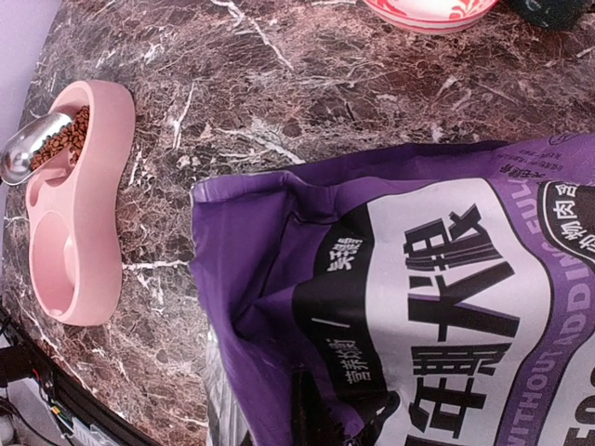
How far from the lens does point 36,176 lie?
1.055ft

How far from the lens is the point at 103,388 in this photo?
1.097 ft

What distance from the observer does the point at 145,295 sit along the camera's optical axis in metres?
0.304

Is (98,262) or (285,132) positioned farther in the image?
(98,262)

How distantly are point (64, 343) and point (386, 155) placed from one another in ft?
1.589

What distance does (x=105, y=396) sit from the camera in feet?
1.095

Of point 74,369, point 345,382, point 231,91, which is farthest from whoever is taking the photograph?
point 74,369

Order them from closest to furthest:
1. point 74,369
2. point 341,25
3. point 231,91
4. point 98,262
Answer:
point 341,25 → point 231,91 → point 98,262 → point 74,369

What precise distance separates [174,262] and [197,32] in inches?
9.63

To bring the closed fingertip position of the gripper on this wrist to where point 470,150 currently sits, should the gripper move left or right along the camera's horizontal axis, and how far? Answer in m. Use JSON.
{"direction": "right", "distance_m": 0.130}

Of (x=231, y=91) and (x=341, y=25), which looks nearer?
(x=341, y=25)

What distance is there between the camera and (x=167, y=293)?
29.3cm

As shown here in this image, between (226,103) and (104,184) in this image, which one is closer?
(226,103)

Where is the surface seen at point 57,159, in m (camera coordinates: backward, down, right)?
(-0.310, -0.078, -0.280)

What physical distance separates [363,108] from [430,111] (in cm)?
5.2

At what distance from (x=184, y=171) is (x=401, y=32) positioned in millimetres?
231

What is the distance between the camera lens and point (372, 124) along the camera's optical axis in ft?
0.752

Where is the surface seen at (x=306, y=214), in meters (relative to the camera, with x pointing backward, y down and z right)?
(-0.127, -0.004, 0.007)

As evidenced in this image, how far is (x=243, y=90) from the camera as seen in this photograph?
27.0cm

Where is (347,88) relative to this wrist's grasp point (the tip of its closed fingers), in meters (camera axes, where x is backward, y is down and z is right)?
(-0.143, -0.160, 0.046)

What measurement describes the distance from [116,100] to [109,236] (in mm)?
152

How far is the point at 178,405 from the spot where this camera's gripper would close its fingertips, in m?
0.268

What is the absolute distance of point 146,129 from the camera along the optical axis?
312 mm

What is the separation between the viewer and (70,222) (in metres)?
0.282

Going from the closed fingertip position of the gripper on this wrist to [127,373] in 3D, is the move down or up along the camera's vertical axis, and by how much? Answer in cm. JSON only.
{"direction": "down", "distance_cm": 12.4}

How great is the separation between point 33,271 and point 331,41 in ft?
1.430

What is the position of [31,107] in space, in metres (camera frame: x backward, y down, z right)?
(-0.443, -0.222, -0.492)
